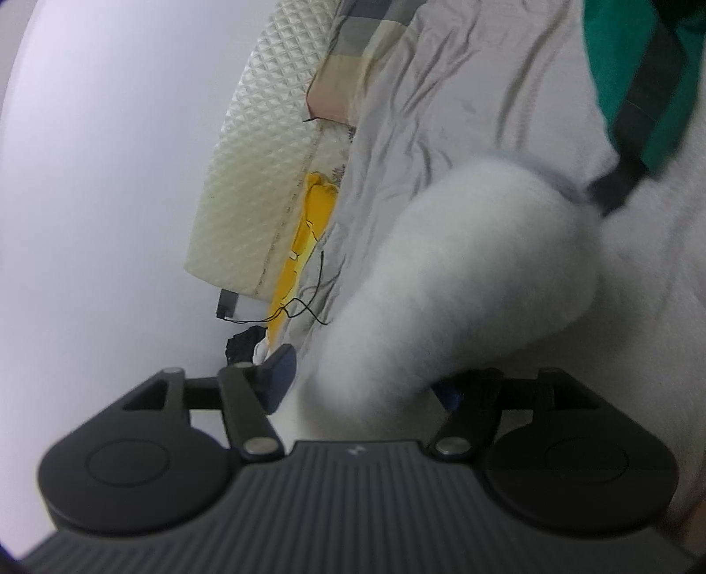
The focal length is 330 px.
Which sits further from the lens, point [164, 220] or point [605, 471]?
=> point [164, 220]
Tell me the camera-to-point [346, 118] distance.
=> around 98.0 cm
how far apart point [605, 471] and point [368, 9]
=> around 122.0 cm
